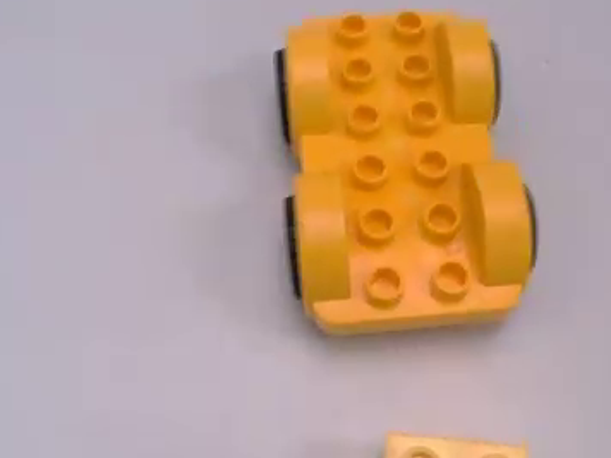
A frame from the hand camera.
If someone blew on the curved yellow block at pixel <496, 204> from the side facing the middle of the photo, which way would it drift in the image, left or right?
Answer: Right.
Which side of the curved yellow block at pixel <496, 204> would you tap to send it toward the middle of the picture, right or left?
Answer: Right.
